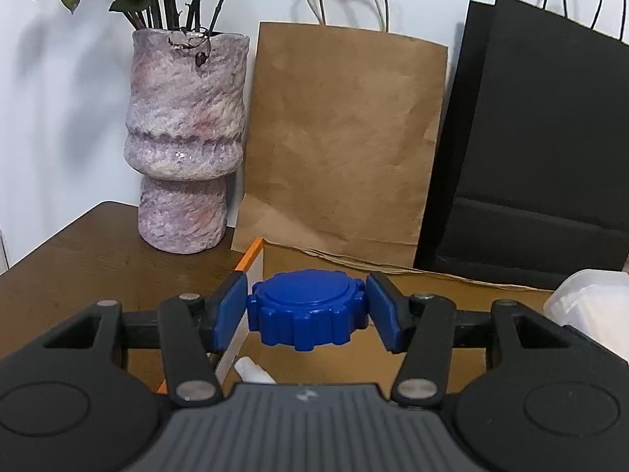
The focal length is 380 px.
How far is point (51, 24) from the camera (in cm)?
45.4
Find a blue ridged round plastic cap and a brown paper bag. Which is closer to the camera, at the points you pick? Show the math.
Blue ridged round plastic cap: pixel (303, 309), depth: about 12.6 cm
Brown paper bag: pixel (345, 105), depth: about 38.2 cm
Compare the depths: 12.6 < 38.2
Closer: blue ridged round plastic cap
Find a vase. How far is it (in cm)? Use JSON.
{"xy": [187, 110], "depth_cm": 34.1}
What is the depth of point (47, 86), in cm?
48.8
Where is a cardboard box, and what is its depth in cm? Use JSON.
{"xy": [359, 362], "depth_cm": 29.7}
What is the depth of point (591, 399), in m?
0.045
